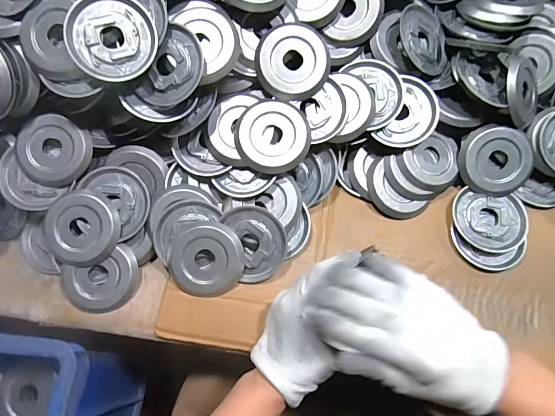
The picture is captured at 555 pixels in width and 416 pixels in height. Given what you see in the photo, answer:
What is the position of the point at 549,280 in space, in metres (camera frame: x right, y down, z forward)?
(0.317, 0.085, 0.423)

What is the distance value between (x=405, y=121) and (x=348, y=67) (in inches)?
3.76

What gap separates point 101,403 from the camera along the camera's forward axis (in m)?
0.447

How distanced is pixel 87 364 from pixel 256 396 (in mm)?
193

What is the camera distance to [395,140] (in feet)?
1.417

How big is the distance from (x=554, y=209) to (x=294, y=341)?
1.203 feet

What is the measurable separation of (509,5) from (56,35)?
542mm

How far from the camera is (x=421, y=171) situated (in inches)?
17.20

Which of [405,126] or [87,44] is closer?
[87,44]

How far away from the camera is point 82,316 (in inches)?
16.17

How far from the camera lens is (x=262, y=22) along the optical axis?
0.423 m

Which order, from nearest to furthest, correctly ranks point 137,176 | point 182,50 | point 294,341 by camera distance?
point 294,341, point 182,50, point 137,176

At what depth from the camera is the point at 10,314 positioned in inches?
16.36

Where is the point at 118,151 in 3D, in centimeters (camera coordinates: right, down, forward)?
(-18.8, -6.7, 42.8)

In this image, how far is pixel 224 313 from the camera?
409mm

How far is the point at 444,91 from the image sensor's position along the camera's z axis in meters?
0.442

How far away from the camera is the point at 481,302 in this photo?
1.348 ft

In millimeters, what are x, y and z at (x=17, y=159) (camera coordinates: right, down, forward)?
(-301, -56, 421)

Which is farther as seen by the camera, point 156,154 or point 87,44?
point 156,154

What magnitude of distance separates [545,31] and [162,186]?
1.692ft

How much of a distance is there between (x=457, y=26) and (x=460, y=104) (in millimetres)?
105

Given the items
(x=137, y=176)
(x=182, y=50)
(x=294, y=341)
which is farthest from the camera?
(x=137, y=176)

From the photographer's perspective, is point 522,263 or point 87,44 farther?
point 522,263
